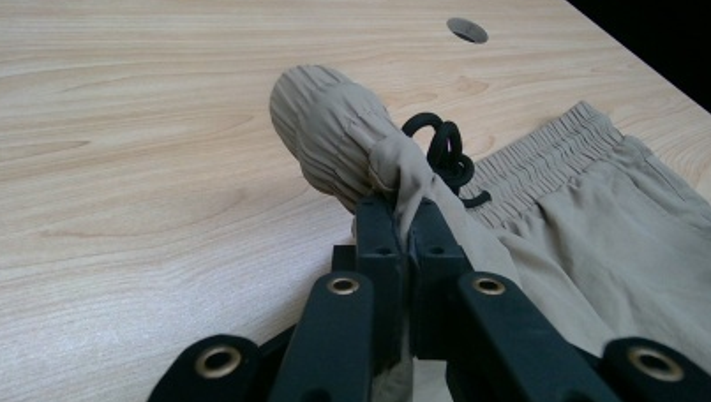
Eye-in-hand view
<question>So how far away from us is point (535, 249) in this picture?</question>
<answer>About 251 millimetres.</answer>
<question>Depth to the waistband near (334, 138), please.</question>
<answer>About 120 millimetres.</answer>
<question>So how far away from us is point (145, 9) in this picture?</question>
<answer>About 305 millimetres.</answer>
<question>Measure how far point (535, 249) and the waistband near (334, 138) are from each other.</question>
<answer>About 188 millimetres.</answer>
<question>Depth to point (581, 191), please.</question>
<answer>About 301 millimetres.</answer>
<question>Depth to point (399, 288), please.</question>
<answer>About 80 millimetres.</answer>
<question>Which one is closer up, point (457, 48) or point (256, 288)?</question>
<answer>Point (256, 288).</answer>
